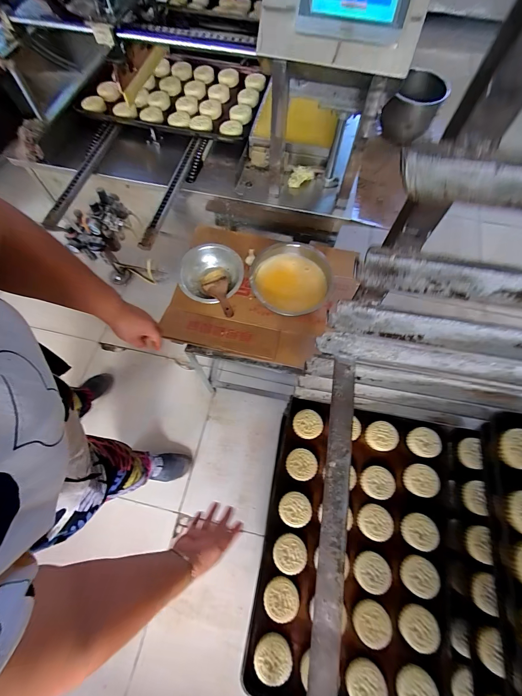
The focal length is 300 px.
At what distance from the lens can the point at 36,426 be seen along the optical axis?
0.282 meters

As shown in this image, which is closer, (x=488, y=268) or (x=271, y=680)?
(x=488, y=268)

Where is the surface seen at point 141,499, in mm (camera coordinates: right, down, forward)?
(-463, 587, 1161)

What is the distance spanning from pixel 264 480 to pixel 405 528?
61.4cm

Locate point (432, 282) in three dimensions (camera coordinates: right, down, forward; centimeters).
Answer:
(15.4, -5.8, 26.8)

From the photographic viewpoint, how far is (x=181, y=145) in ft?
3.288

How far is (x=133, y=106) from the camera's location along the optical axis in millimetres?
1016

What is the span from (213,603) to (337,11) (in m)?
1.655

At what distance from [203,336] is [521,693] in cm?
93.0

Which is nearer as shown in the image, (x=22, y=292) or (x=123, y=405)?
(x=22, y=292)

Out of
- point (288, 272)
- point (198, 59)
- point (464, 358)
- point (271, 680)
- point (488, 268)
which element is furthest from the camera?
point (198, 59)

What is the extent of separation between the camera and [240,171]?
98.2 cm

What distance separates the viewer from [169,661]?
102.7cm

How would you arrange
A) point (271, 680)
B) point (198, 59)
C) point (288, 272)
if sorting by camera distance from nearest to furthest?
point (271, 680), point (288, 272), point (198, 59)

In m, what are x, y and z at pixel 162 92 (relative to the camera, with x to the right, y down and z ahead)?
(-0.349, -0.909, 1.068)

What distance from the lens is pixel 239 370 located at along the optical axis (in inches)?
54.33

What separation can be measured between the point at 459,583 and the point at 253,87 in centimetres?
157.4

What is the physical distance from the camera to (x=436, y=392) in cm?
52.4

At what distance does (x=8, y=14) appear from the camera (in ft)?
2.620

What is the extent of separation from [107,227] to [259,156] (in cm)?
61.4

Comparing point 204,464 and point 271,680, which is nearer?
point 271,680

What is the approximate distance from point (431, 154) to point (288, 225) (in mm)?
868

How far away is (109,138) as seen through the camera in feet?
3.224
